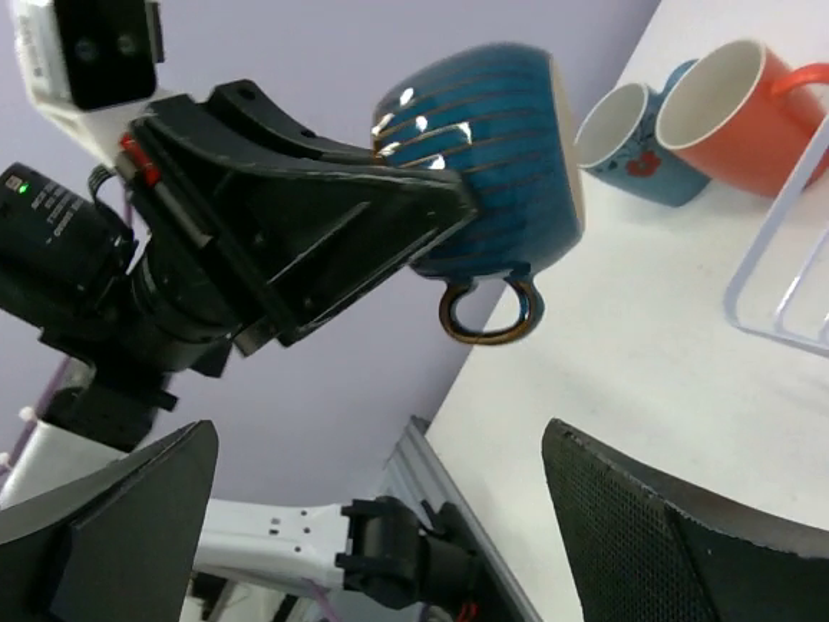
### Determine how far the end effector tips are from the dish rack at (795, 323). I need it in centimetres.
roughly 36.6 cm

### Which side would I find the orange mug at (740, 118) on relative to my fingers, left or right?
Going by the photo, right.

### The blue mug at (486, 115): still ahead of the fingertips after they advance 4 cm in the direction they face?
Yes.

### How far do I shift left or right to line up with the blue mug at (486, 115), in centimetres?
About 3.3 cm to the right.

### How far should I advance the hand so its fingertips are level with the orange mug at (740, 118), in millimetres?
271 mm forward.

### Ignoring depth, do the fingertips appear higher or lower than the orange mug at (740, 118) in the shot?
In the shot, the fingertips appear lower than the orange mug at (740, 118).

